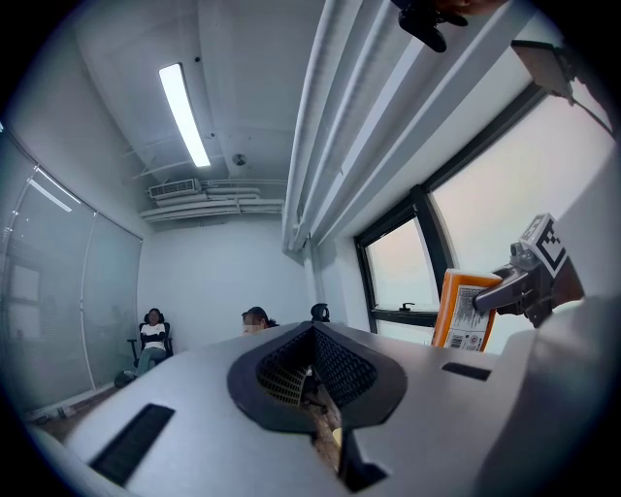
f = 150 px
**Question:** Report the point-to-point distance between the spot at pixel <383, 275> and the spot at pixel <286, 268>. In meters, please. Number only.
**Answer:** 1.61

**Question:** Report the point-to-point distance between the spot at pixel <186, 164> and the spot at pixel <237, 255>. In meters, please. Number only.
**Answer:** 1.82

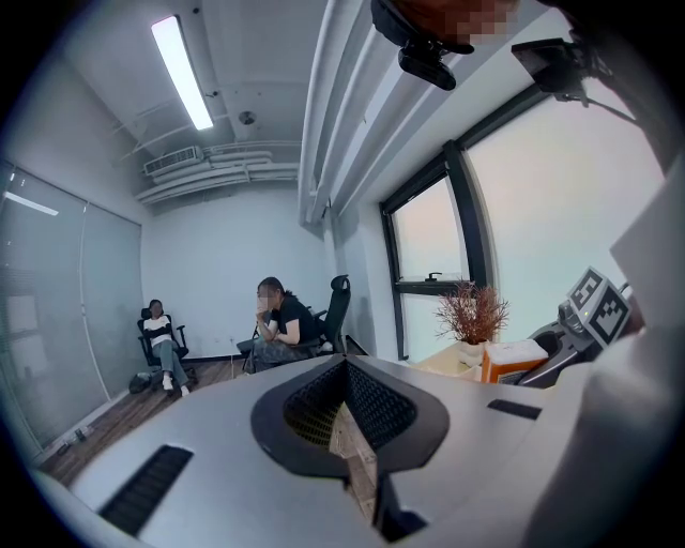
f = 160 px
**Question:** Report the point-to-point distance between the spot at pixel <366, 130> and the spot at pixel <345, 297>. In meters, please. Number only.
**Answer:** 1.30

**Question:** Report the point-to-point distance between the spot at pixel <243, 154> and the spot at pixel <278, 419>. In meters, please. Number only.
**Answer:** 2.75

